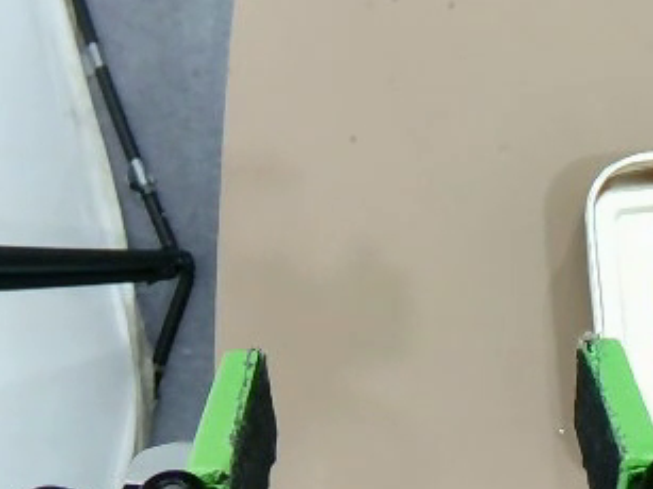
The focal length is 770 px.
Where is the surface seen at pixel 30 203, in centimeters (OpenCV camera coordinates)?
(-45.6, -5.6, 113.2)

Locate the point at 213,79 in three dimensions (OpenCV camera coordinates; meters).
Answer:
(-0.220, -0.309, 1.442)

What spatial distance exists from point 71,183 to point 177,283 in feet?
0.890

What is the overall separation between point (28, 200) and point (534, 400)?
92.6cm

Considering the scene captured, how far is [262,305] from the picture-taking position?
44.0cm

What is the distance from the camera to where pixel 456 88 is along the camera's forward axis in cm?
42.2

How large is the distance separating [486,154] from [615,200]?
0.077 metres

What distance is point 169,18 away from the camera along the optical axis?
57.63 inches

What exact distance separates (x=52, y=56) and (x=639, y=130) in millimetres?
1227

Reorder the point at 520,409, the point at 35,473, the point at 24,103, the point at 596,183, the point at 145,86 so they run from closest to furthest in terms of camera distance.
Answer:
1. the point at 596,183
2. the point at 520,409
3. the point at 35,473
4. the point at 24,103
5. the point at 145,86

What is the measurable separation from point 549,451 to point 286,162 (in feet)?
0.727

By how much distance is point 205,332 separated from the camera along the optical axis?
143.3 centimetres

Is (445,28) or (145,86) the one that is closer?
(445,28)

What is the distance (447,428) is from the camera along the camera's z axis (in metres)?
0.422

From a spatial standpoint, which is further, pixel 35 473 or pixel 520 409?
pixel 35 473

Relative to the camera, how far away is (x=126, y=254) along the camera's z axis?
3.514 ft

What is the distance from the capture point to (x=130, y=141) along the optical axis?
1438mm

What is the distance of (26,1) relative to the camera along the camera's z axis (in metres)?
1.316

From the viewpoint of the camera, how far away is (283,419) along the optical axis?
43.8cm

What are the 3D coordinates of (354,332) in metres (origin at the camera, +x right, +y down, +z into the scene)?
(0.015, 0.050, 0.431)

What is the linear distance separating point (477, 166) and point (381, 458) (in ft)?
0.569

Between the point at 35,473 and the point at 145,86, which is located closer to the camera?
the point at 35,473

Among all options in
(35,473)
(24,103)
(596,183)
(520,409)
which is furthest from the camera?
(24,103)
